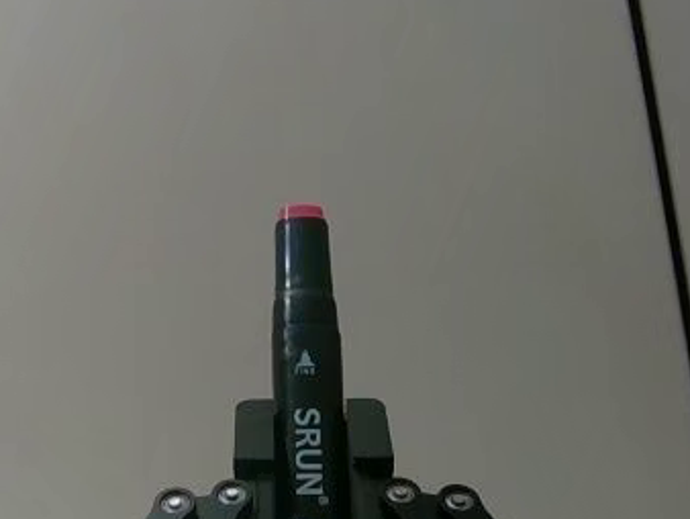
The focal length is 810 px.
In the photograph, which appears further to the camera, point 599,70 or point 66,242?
point 66,242

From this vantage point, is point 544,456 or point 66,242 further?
point 66,242

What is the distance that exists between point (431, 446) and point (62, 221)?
0.745ft

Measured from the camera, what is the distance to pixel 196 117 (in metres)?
0.380

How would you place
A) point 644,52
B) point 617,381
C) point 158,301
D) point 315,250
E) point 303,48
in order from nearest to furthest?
1. point 315,250
2. point 644,52
3. point 617,381
4. point 303,48
5. point 158,301

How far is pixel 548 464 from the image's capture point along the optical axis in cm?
34.8

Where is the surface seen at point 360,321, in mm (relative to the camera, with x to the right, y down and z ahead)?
(6, 28, 368)

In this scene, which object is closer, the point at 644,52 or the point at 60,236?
the point at 644,52

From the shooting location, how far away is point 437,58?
0.330m

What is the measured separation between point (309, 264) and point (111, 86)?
0.850 ft

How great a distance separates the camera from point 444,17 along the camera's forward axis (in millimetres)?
326

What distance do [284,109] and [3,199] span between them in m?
0.189

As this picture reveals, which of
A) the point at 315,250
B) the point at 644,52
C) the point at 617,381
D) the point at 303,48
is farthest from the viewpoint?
the point at 303,48

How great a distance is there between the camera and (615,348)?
0.327 metres

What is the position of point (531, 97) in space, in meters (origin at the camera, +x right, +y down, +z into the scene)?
(0.072, -0.063, 0.319)

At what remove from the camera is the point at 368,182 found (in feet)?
1.157

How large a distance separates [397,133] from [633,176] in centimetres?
9.4

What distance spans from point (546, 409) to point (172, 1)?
0.249m

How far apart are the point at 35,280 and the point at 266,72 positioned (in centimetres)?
19.0

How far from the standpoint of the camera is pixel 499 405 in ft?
1.151

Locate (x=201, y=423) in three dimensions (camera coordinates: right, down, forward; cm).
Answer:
(-7.6, 8.6, 41.6)

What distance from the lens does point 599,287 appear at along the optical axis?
0.325 m

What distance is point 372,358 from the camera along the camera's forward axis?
14.56 inches
